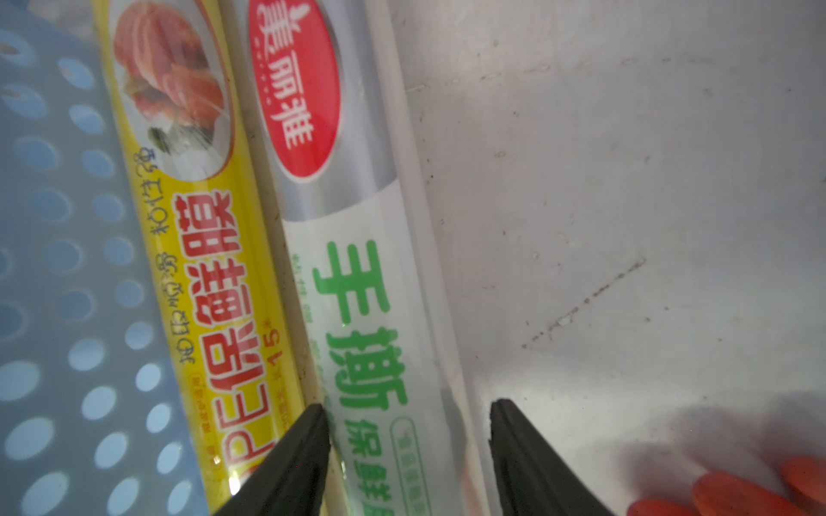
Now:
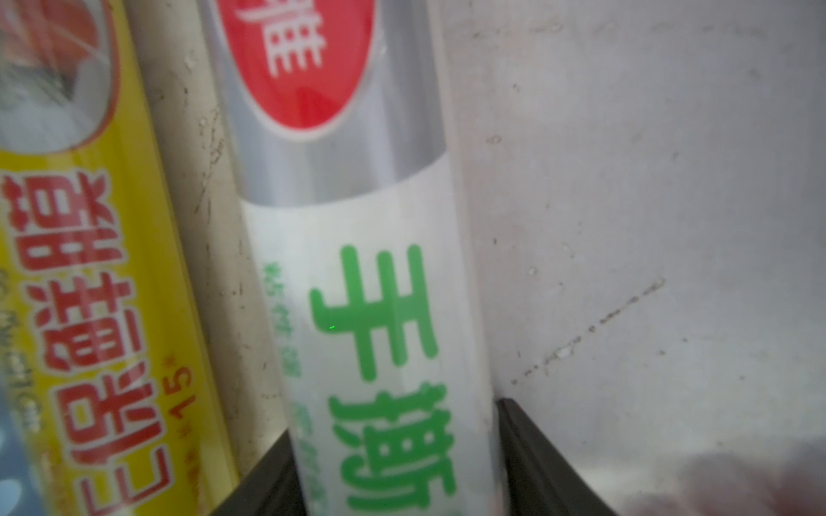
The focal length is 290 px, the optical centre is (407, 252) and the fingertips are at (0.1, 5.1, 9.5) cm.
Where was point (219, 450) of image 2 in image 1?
[296, 395]
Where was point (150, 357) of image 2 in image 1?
[255, 318]
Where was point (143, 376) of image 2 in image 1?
[252, 331]
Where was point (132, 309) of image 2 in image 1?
[245, 285]
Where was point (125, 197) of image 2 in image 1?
[240, 208]
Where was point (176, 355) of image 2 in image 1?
[270, 320]
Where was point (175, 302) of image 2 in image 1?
[268, 282]
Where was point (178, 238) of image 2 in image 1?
[267, 238]
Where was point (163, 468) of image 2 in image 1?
[264, 398]
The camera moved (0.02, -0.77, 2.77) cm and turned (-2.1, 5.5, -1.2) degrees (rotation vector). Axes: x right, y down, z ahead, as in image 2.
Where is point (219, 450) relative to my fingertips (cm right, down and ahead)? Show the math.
In image 1: (296, 395)
Lens distortion: small
Without the rotation = (296, 395) rotated by (2.1, -5.5, 1.2) degrees = (262, 385)
Shift in y = 385 - 450 = -65 px
Pixels from centre = 385 - 252 = 133 px
Depth = (focal length * move down - pixels from centre * move ahead) / shift = (290 * (-0.77) - 133 * 2.77) / (-65) = (-223.3 - 368.41) / (-65) = -591.71 / (-65) = 9.1 cm
Right of the camera ≈ -5.9 cm
Down from the camera ≈ 5.8 cm
From the fingertips = (right, down, depth) - fingertips = (-5.9, 5.8, 9.1) - (0.1, 5.1, 9.5) = (-6.0, 0.7, -0.4) cm
Between the fingers? no
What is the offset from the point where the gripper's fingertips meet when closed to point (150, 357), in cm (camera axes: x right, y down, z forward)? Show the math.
In image 1: (255, 318)
Lens distortion: small
Without the rotation = (255, 318) rotated by (2.1, -5.5, 1.2) degrees = (218, 307)
Shift in x = 218 - 150 = 68 px
Pixels from centre = 218 - 407 = -189 px
Depth = (focal length * move right - pixels from centre * move ahead) / shift = (290 * 0.02 - (-189) * 2.77) / 68 = (5.8 - (-523.53)) / 68 = 529.33 / 68 = 7.8 cm
Right of the camera ≈ -6.9 cm
Down from the camera ≈ 2.6 cm
From the fingertips = (right, down, depth) - fingertips = (-6.9, 2.6, 7.8) - (0.1, 5.1, 9.5) = (-7.0, -2.5, -1.7) cm
Between the fingers? no
